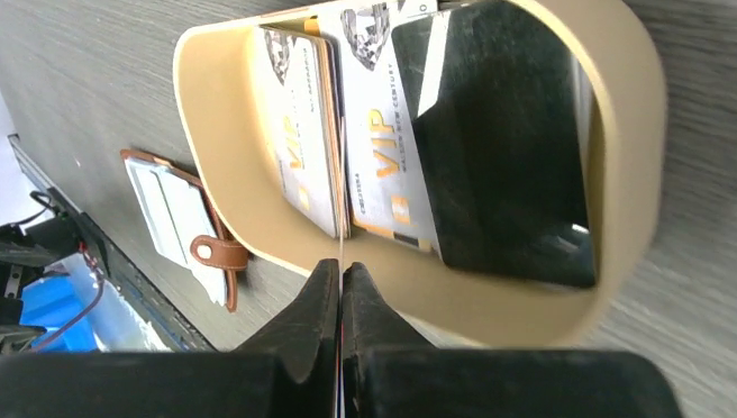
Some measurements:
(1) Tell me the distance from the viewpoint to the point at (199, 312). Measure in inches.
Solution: 18.7 inches
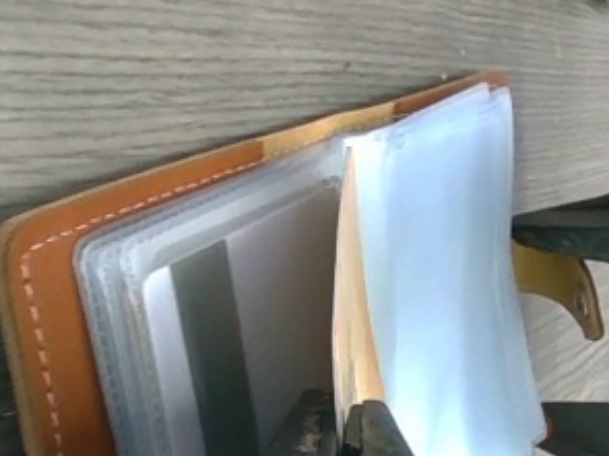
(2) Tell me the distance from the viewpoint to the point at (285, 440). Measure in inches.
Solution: 4.6 inches
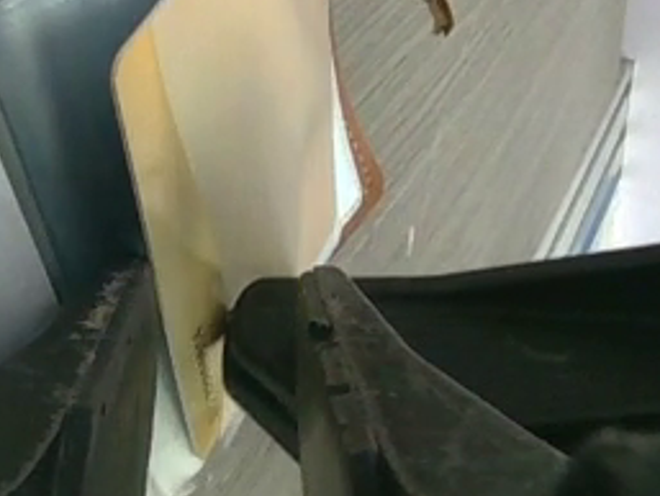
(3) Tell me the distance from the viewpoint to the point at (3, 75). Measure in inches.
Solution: 4.7 inches
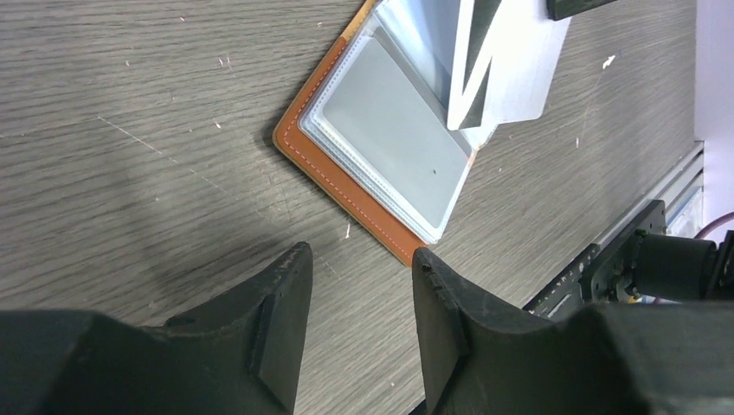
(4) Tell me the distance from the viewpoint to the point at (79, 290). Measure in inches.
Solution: 4.5 inches
